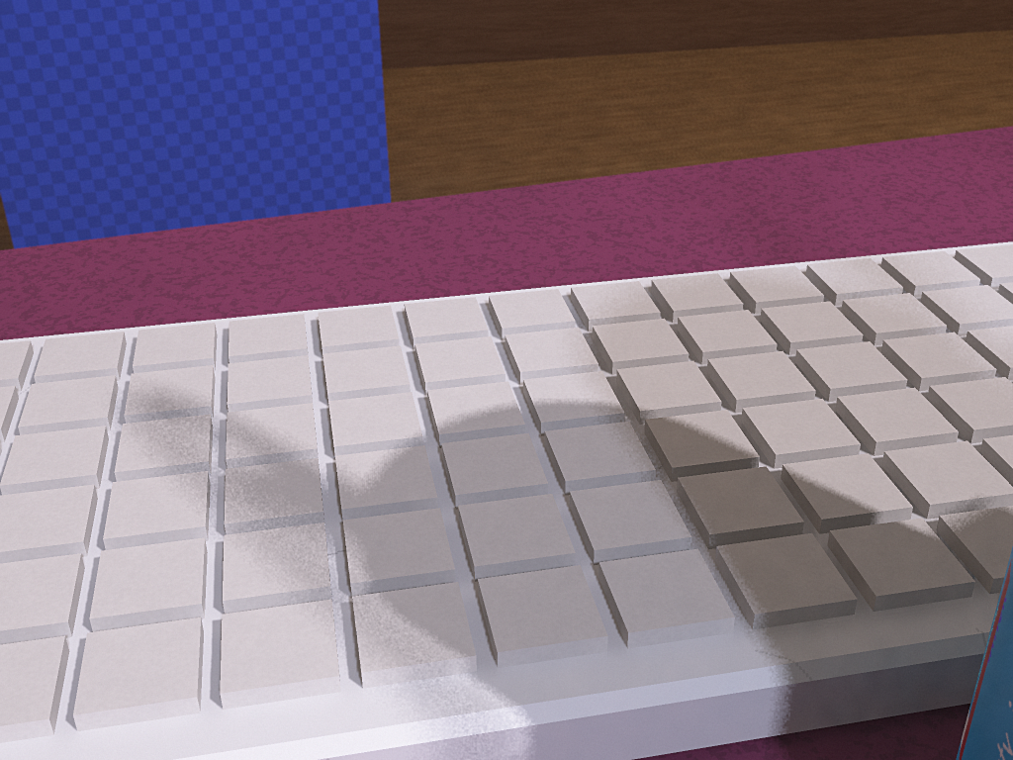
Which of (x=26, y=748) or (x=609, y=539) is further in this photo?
(x=609, y=539)

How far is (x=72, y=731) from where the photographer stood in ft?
0.50

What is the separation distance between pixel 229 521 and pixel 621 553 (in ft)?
0.21

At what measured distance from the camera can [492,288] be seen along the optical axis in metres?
0.30

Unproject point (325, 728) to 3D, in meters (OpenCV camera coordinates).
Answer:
(-0.024, 0.046, 0.154)

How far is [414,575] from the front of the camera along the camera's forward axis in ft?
0.58

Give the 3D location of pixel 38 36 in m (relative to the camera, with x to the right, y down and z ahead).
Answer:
(-0.736, -0.540, 1.811)

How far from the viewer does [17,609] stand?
6.70 inches

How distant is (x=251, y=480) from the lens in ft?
0.65

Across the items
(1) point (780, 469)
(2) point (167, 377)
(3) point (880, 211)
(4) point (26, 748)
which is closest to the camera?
(4) point (26, 748)

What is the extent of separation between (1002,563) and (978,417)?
43mm

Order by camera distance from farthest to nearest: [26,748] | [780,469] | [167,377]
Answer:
[167,377], [780,469], [26,748]

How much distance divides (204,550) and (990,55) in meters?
3.64

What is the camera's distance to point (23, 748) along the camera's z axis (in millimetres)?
151

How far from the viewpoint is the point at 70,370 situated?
0.23 m

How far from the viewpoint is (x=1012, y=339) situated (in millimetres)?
238

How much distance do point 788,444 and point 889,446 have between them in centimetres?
1.9

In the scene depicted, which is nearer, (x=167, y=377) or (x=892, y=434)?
(x=892, y=434)

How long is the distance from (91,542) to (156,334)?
67mm

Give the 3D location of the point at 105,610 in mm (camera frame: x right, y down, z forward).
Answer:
(-59, 34, 170)

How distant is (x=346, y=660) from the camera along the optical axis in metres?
0.16

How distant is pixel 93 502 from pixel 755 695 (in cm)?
11.2

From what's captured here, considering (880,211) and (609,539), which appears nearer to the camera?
(609,539)
